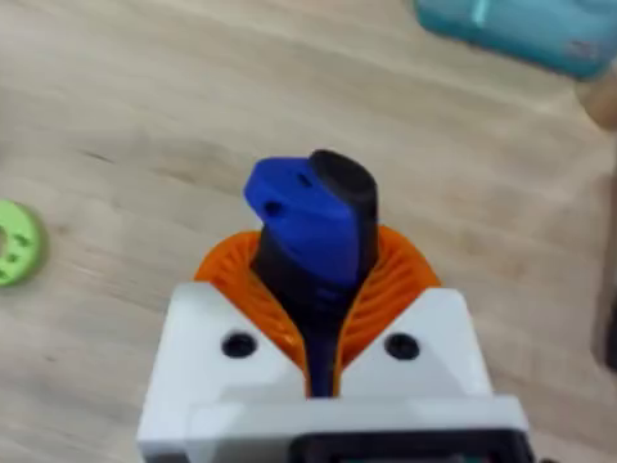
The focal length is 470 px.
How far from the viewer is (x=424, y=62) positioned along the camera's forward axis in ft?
1.697

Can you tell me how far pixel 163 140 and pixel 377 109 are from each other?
233 millimetres

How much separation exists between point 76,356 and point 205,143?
0.255m

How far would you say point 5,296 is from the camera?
0.481m

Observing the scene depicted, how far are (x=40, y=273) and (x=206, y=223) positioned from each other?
0.177 meters

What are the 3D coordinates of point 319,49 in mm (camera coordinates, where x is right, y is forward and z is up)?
(12, 516, 201)

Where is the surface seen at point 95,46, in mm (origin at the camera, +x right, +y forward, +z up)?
(-233, 511, 203)

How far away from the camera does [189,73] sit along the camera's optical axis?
51.0cm

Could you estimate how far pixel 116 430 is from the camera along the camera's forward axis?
1.532 ft

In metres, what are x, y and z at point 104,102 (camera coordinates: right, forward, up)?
(-0.220, 0.505, 0.140)

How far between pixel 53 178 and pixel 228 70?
0.219 metres

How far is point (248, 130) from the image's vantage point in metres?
0.505

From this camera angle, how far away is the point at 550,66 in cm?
51.5

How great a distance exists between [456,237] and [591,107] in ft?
0.674

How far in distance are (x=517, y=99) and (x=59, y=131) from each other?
498 millimetres

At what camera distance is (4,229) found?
1.580 feet

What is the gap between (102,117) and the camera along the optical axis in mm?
503

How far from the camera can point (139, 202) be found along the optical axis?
1.623 feet
